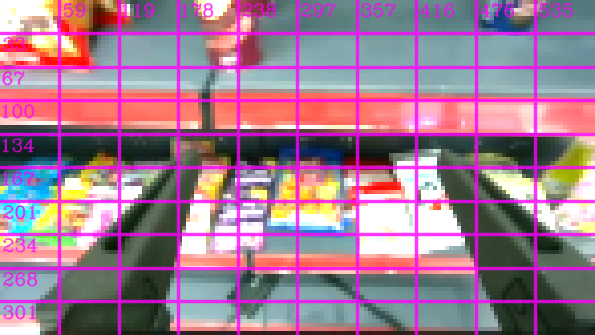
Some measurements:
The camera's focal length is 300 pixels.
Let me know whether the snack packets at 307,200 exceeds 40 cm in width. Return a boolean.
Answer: false
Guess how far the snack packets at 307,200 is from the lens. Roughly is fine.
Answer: 70 cm
